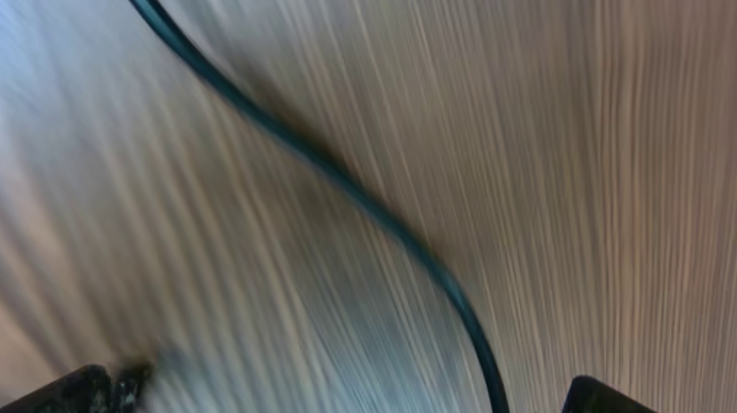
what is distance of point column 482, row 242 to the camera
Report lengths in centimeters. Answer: It's 18.0 cm away.
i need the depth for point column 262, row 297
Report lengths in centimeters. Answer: It's about 16.9 cm away.
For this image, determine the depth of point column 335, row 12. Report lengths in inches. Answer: Point column 335, row 12 sits about 5.6 in away.
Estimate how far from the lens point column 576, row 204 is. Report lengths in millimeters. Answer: Maybe 182 mm.
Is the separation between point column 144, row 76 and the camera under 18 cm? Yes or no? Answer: Yes.
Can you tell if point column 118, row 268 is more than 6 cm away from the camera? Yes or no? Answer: Yes.
